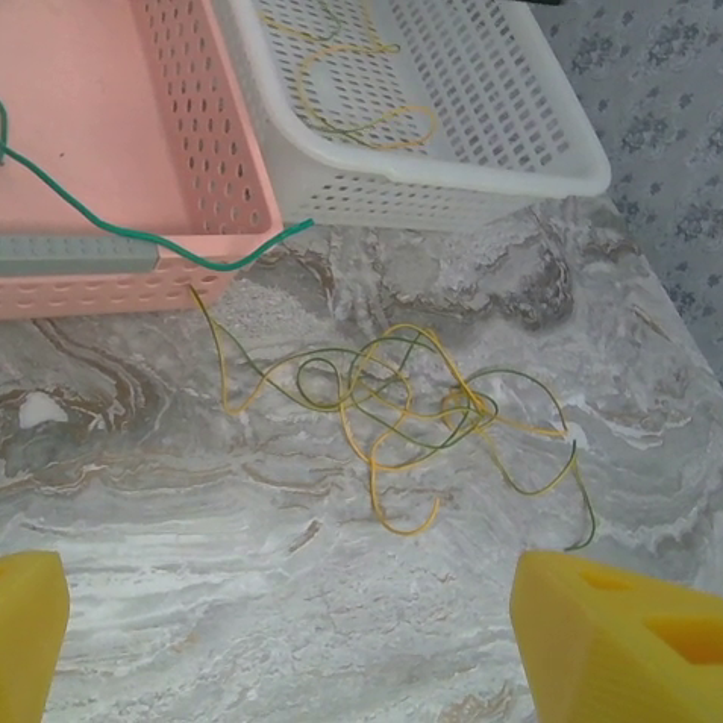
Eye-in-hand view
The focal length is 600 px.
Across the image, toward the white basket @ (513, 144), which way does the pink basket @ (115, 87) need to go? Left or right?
Right
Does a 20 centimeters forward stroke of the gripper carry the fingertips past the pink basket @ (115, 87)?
No
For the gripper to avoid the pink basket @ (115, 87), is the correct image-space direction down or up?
Down
